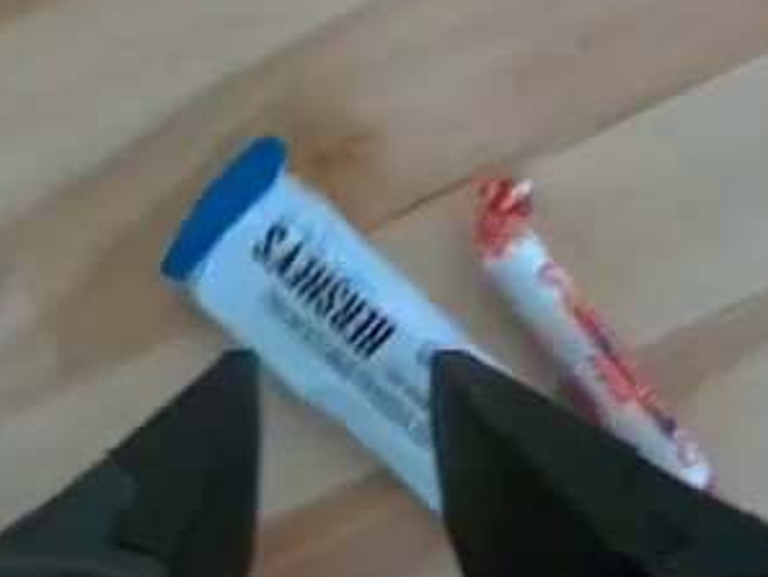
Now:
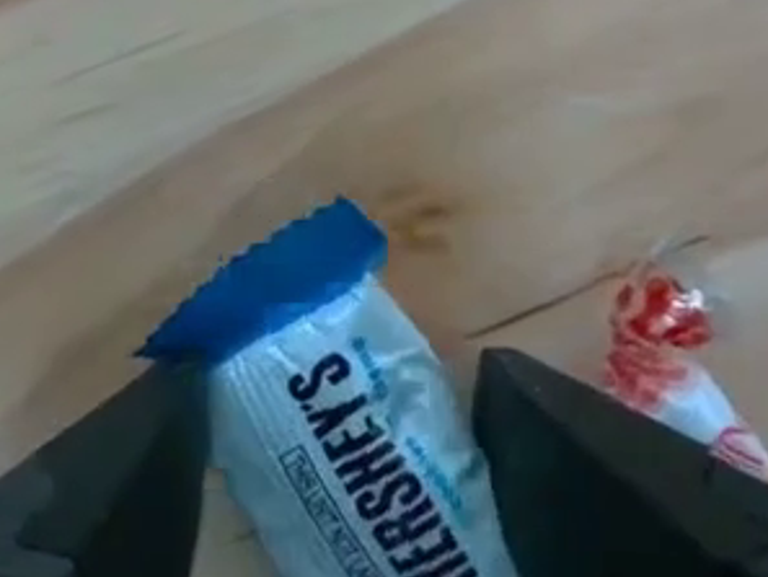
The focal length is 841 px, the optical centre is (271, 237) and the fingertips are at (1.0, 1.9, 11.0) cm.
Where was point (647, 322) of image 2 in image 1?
[498, 203]
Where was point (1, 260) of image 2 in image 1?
[62, 181]
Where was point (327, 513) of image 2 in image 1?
[297, 323]
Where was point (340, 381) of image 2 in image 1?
[284, 237]
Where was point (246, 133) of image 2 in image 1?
[228, 88]
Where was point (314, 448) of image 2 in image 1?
[278, 285]
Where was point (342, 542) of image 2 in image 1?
[312, 338]
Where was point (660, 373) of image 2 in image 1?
[505, 235]
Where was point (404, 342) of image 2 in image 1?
[342, 223]
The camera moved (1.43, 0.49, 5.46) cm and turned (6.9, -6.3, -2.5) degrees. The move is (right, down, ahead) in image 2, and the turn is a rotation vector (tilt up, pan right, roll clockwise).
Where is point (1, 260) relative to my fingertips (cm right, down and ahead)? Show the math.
In image 1: (62, 181)
Lens distortion: small
Corrected for the turn = (62, 181) rotated by (-6.9, 6.3, 2.5) degrees = (159, 276)
Parallax in x = 159 - 1 = 158 px
Pixels from centre = 159 - 271 = -112 px
Depth = (focal length * move right - pixels from centre * move ahead) / parallax = (841 * 1.43 - (-112) * 5.46) / 158 = (1202.63 - (-611.52)) / 158 = 1814.15 / 158 = 11.5 cm
Right of the camera = (x - centre x) * depth / focal length = (1 - 271) * 11.5 / 841 = -3.7 cm
Down from the camera = (y - centre y) * depth / focal length = (260 - 237) * 11.5 / 841 = 0.3 cm
Offset = (right, down, depth) - fingertips = (-3.7, 0.3, 11.5) - (1.0, 1.9, 11.0) = (-4.7, -1.6, 0.5) cm
If I closed now, would that point be between the fingertips? maybe
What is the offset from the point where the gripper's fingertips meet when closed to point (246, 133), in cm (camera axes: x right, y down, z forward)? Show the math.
In image 1: (228, 88)
Lens distortion: small
Corrected for the turn = (228, 88) rotated by (-6.9, 6.3, 2.5) degrees = (325, 191)
Parallax in x = 325 - 246 = 79 px
Pixels from centre = 325 - 271 = 54 px
Depth = (focal length * move right - pixels from centre * move ahead) / parallax = (841 * 1.43 - 54 * 5.46) / 79 = (1202.63 - 294.84) / 79 = 907.79 / 79 = 11.5 cm
Right of the camera = (x - centre x) * depth / focal length = (246 - 271) * 11.5 / 841 = -0.3 cm
Down from the camera = (y - centre y) * depth / focal length = (133 - 237) * 11.5 / 841 = -1.4 cm
Offset = (right, down, depth) - fingertips = (-0.3, -1.4, 11.5) - (1.0, 1.9, 11.0) = (-1.3, -3.3, 0.5) cm
If I closed now, would that point be between the fingertips? no
